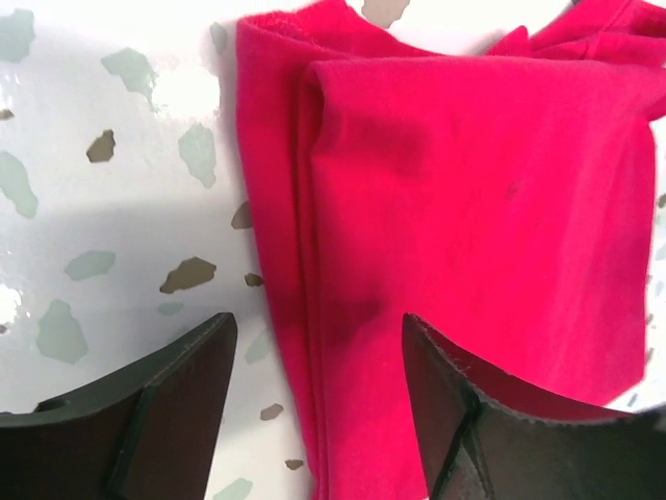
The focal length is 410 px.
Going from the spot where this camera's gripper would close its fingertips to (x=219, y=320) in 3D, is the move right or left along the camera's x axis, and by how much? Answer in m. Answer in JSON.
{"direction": "left", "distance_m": 0.031}

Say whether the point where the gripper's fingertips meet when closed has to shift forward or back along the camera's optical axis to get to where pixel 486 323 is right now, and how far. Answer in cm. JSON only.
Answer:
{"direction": "forward", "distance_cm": 3.7}

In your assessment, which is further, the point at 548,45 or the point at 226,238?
the point at 548,45

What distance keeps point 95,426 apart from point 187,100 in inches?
3.74

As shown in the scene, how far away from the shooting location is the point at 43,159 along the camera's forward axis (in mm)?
109

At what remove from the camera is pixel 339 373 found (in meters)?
0.157

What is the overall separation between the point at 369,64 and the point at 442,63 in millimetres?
25

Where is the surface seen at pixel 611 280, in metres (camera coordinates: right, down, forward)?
(0.161, 0.016, 0.238)

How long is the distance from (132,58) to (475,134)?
0.111 m

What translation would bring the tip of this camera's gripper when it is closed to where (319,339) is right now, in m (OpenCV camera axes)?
(0.001, 0.008, 0.005)

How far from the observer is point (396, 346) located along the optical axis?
166 mm

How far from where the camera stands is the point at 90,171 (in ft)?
0.378

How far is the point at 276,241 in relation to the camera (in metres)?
0.141

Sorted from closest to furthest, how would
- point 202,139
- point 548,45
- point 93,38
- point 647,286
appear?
point 93,38 → point 202,139 → point 548,45 → point 647,286

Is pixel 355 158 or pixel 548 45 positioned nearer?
pixel 355 158

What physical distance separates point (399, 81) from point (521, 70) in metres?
0.054

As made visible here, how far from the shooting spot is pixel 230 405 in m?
0.162

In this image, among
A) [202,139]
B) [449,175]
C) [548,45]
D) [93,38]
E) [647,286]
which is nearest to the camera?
[93,38]

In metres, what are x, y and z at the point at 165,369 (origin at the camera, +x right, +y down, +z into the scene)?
(-0.039, 0.026, 0.091)

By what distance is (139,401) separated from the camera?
7.5 centimetres

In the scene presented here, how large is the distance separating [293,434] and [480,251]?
0.381 feet

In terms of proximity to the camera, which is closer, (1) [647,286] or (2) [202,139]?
(2) [202,139]

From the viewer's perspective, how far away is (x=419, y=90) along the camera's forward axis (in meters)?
0.124

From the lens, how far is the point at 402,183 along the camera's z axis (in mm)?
141

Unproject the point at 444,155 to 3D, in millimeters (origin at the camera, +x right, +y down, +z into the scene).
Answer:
(37, -34, 141)

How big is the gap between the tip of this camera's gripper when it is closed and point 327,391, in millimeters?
31
